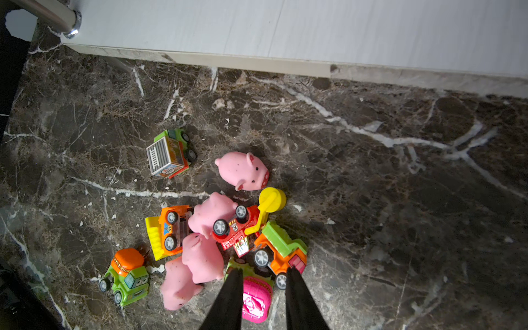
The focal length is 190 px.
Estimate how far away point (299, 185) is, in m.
0.171
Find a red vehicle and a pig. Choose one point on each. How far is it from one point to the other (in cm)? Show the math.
Red vehicle: at (230, 235), depth ≈ 15.9 cm
Pig: at (242, 170), depth ≈ 16.4 cm
Offset across the image ≈ 5.3 cm
Depth offset = 16.4 - 15.9 = 0.5 cm
Straight-line distance = sqrt(offset across the image^2 + depth offset^2) = sqrt(5.3^2 + 0.5^2) = 5.3 cm
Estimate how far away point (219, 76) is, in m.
0.215
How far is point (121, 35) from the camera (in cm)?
17.7
